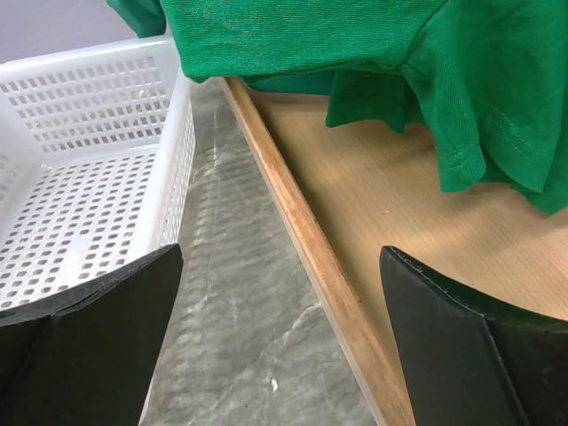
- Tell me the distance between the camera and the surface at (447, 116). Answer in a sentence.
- The surface at (447, 116) lies at roughly 17.4 cm from the camera.
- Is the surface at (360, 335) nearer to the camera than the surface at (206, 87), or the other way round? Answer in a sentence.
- Weighing the surface at (206, 87) against the surface at (360, 335) for camera distance, the nearer is the surface at (360, 335).
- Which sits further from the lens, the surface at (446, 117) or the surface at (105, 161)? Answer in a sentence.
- In this photo, of the surface at (105, 161) and the surface at (446, 117), the more distant one is the surface at (105, 161).
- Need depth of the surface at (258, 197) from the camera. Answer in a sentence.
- Measured from the camera, the surface at (258, 197) is 32.9 cm away.
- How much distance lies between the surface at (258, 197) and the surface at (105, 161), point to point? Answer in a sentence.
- The 3D distance between the surface at (258, 197) and the surface at (105, 161) comes to 19.0 cm.
